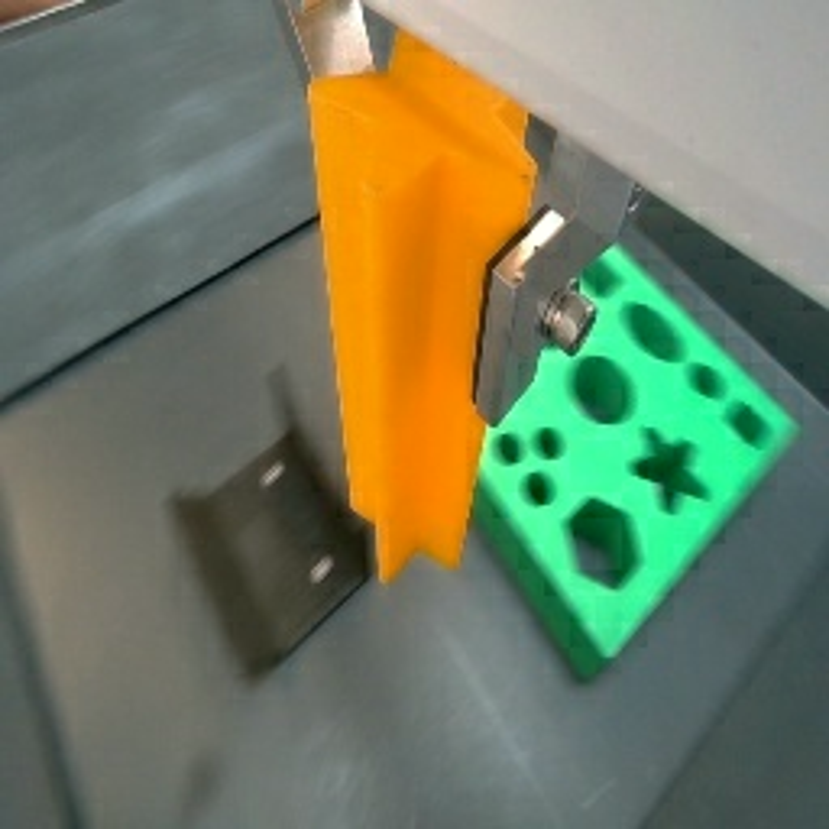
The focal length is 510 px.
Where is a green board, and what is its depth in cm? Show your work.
Position in the image: (620, 461)
Endpoints: (514, 570), (707, 335)
Span in the image = sqrt((707 - 514)**2 + (570 - 335)**2) = 304 px
Real span ~ 23.2 cm
Depth = focal length * real span / span in the image = 510 * 23.2 / 304 = 38.9 cm
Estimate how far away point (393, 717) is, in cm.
34.7
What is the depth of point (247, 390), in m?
0.458
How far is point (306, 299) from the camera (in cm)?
50.7
